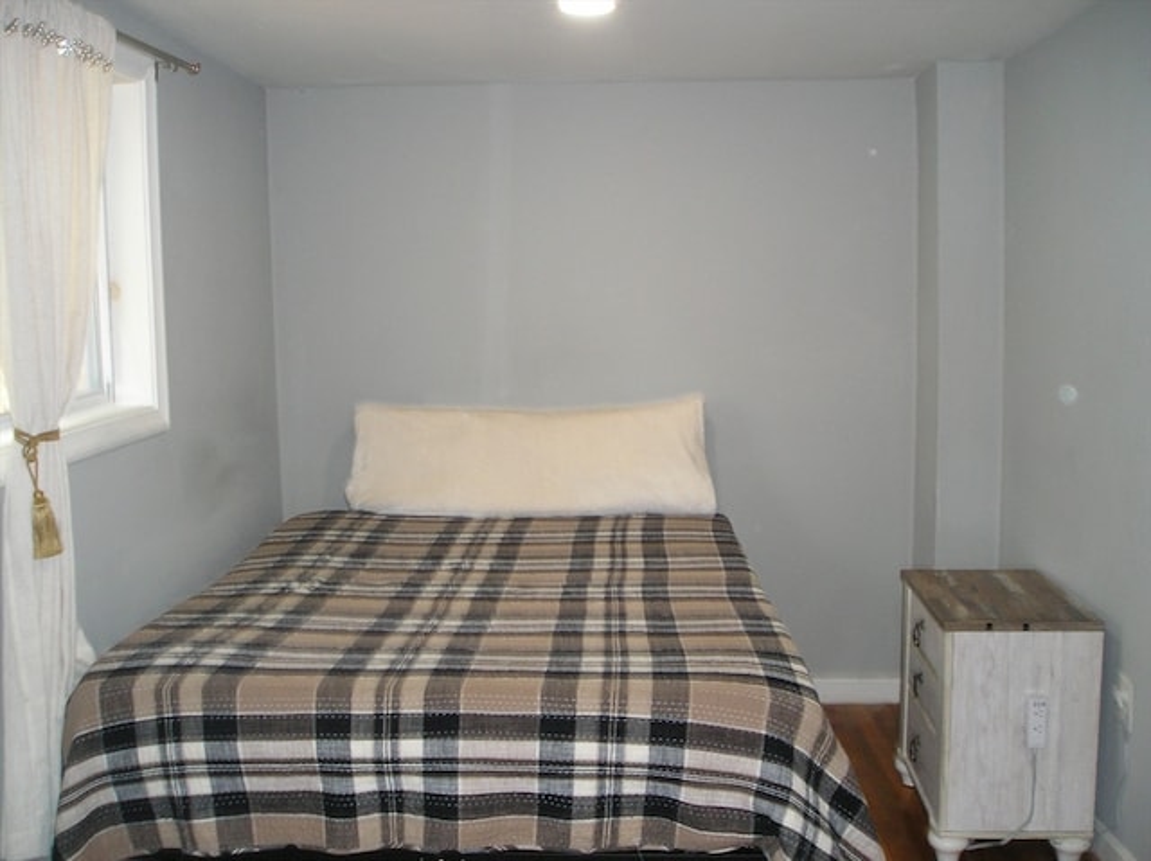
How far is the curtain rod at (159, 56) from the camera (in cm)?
281.5
